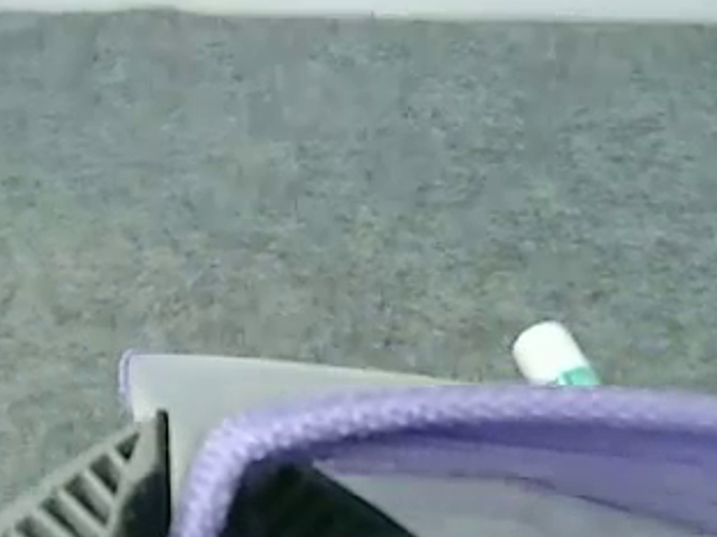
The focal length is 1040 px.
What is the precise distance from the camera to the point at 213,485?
0.116 m

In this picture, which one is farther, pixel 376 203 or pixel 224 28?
pixel 224 28

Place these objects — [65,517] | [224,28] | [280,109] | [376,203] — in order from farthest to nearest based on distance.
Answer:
[224,28] > [280,109] > [376,203] > [65,517]

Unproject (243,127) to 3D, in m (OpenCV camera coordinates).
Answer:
(-0.051, -0.063, 0.463)

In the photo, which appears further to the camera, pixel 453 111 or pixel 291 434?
pixel 453 111

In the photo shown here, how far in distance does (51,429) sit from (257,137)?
174 mm

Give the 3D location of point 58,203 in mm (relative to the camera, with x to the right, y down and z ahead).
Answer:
(-123, -27, 419)

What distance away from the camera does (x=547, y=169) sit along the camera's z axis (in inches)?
17.71

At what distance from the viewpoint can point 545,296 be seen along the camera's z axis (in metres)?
0.393

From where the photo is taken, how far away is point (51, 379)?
0.352 meters

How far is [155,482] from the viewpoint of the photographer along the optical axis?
0.121m

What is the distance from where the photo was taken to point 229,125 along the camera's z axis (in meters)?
0.463

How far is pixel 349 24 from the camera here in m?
0.530

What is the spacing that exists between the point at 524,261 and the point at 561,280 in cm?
1.6

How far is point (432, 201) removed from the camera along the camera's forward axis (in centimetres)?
43.0

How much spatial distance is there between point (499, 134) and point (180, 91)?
0.482ft

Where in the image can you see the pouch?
[609, 425]

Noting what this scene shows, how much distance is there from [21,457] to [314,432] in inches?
9.15
